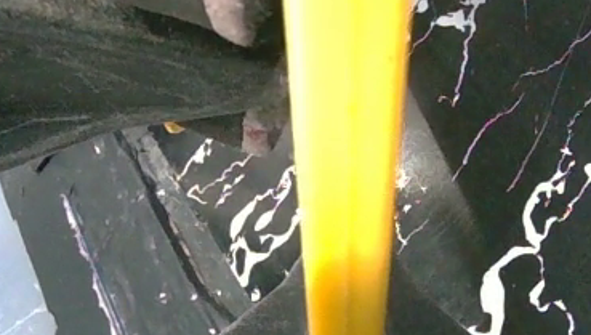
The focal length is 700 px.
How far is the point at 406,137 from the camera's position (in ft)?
1.166

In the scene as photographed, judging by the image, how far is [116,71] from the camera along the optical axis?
3.32 inches

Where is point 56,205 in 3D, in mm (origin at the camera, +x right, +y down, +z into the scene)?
(-183, 29, 556)

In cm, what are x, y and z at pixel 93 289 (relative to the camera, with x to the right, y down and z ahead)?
(-13.8, 8.4, 49.5)

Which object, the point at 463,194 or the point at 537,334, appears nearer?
the point at 537,334

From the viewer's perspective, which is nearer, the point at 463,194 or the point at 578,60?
the point at 578,60

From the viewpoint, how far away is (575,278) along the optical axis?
28.0 cm

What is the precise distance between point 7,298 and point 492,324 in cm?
41.2

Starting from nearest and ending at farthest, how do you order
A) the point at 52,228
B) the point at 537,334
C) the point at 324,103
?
the point at 324,103
the point at 537,334
the point at 52,228

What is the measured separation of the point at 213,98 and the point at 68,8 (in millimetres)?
23

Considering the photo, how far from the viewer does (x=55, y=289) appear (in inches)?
20.72

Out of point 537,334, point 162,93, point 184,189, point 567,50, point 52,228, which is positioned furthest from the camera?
point 52,228

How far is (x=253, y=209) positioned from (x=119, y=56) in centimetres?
33.6

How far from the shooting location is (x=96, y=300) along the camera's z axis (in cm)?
49.1

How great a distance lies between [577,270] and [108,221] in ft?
1.103

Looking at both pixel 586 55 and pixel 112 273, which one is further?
pixel 112 273

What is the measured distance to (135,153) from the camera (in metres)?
0.508

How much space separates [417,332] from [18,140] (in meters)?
0.062

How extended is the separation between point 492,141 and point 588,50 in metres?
0.060

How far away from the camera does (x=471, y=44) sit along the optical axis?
34.3 centimetres

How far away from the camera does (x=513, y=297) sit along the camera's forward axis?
11.65 inches

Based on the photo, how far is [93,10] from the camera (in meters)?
0.075

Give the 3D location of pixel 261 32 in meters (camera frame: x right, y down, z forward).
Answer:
(-0.003, -0.013, 0.066)
